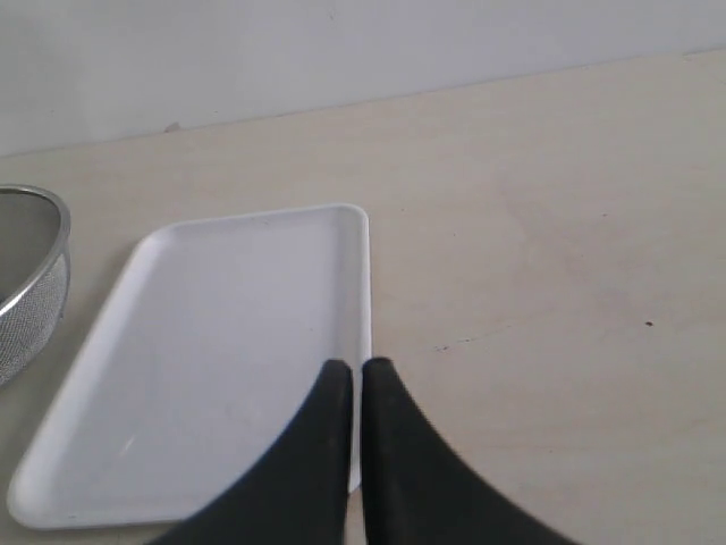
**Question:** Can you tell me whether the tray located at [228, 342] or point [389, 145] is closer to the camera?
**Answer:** the tray located at [228, 342]

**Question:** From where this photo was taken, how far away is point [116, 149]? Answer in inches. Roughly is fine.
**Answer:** 27 inches

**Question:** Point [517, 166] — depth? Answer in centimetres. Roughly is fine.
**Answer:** 52 centimetres

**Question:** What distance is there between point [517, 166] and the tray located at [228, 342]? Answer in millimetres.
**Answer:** 307 millimetres

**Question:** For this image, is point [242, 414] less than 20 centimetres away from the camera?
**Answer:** no

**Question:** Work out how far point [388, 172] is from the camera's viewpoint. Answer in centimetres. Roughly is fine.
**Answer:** 55 centimetres

